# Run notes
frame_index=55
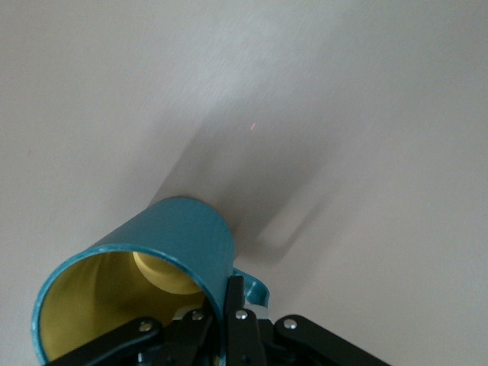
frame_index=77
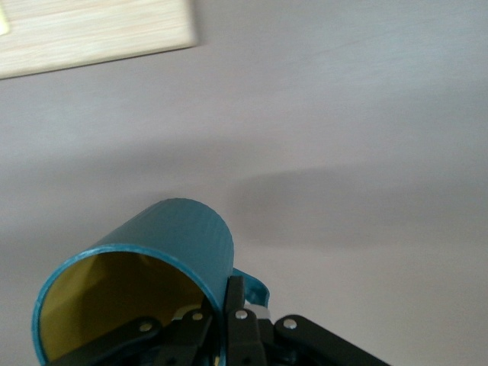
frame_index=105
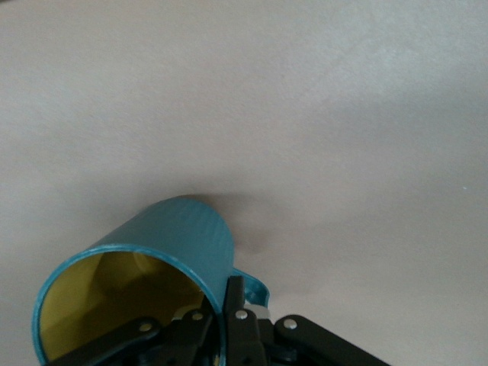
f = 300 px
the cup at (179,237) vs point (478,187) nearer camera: The cup at (179,237).
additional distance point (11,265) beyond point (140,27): 0.040 m.
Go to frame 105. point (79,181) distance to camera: 0.213 m.
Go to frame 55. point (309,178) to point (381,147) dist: 0.056 m.
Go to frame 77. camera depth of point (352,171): 0.285 m.
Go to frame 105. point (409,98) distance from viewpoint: 0.197 m.
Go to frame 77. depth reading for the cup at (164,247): 0.125 m.
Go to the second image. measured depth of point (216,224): 0.192 m.
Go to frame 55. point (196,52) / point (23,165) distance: 0.141 m.
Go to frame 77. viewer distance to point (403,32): 0.250 m.
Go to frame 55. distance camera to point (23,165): 0.201 m.
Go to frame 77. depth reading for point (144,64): 0.273 m.
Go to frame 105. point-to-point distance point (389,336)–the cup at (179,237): 0.196 m.
